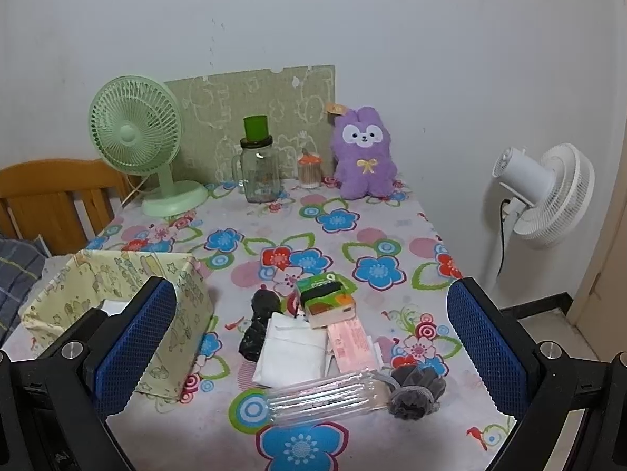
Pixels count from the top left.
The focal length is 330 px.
Query: I'd like to know the width of the purple plush located at (363, 155).
Result: 13.0 cm
Query: Which one is closer to the lens, the purple plush located at (363, 155) or the green fan located at (138, 142), in this image?
Result: the green fan
Query: Which is the far one, the green-and-orange tissue pack located at (328, 298) or the white folded cloth located at (288, 353)?
Result: the green-and-orange tissue pack
Query: Find which of the pink packet located at (353, 345) and the dark grey scrunchie located at (415, 390) lies farther from the camera.
Result: the pink packet
Query: How far back from the lens is the small jar located at (310, 169)?
Result: 75.0 cm
